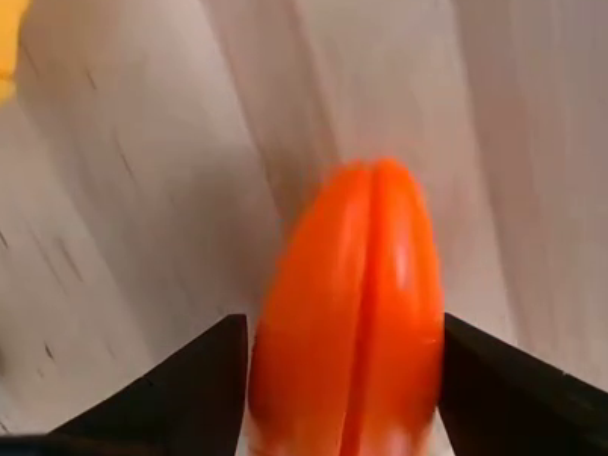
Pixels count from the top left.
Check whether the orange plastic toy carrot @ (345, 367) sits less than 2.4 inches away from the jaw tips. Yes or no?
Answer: yes
